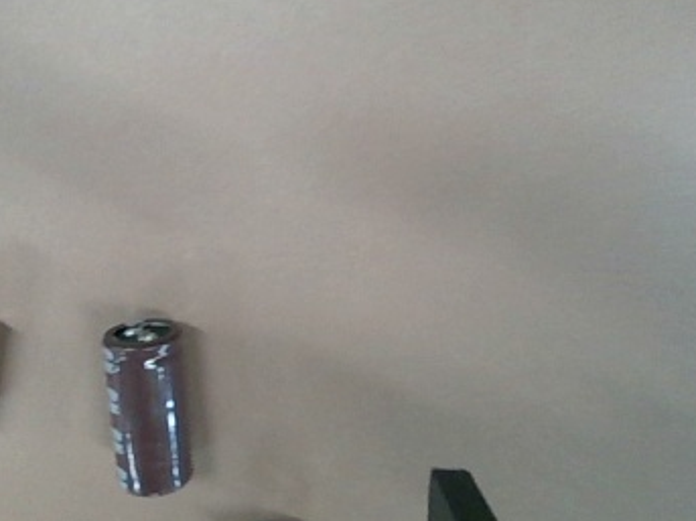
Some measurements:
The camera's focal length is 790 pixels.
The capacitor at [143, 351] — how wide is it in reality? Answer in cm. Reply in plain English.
Just about 2.7 cm.
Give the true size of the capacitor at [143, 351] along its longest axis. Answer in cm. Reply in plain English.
Roughly 6.5 cm at its longest.
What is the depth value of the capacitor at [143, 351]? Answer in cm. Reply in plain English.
29.0 cm or so.
